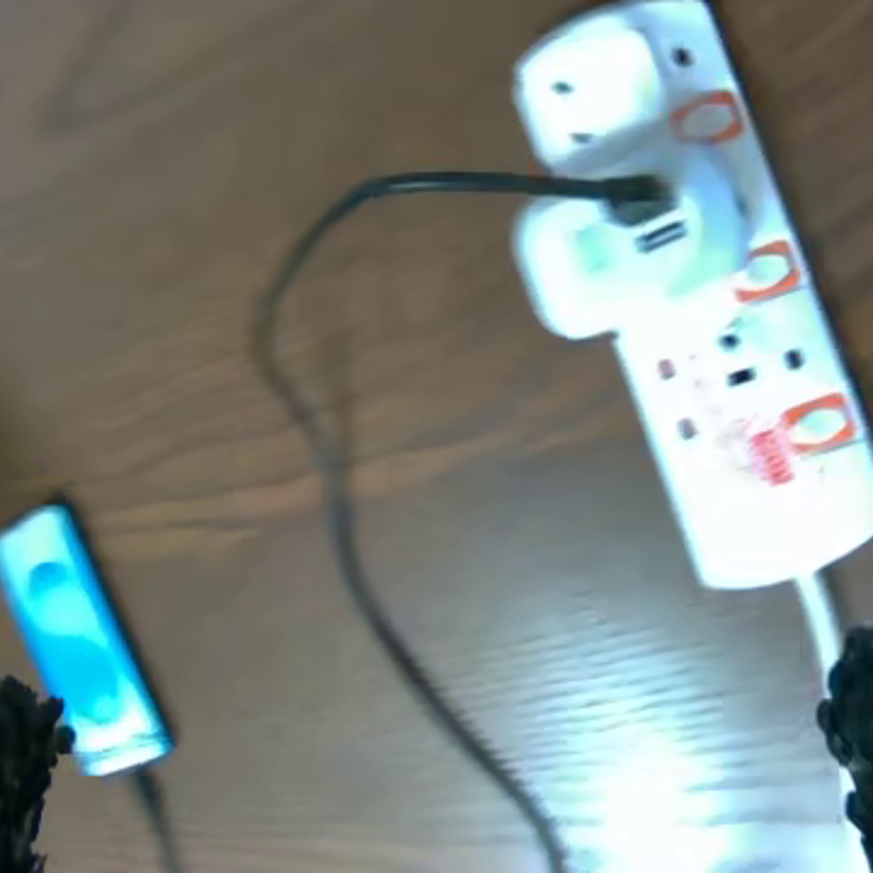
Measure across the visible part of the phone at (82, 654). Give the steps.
Actual span ~ 15.7 cm
Edges: (21, 517), (132, 765)
Span in pixels = sqrt((132 - 21)**2 + (765 - 517)**2) = 272 px
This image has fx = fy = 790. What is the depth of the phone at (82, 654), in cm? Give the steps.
Depth = focal length * actual span / span in pixels = 790 * 15.7 / 272 = 45.6 cm
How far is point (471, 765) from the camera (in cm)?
36.1
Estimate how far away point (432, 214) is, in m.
0.334
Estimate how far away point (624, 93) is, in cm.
26.5
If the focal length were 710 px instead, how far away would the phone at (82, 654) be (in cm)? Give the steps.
Depth = focal length * actual span / span in pixels = 710 * 15.7 / 272 = 41.0 cm
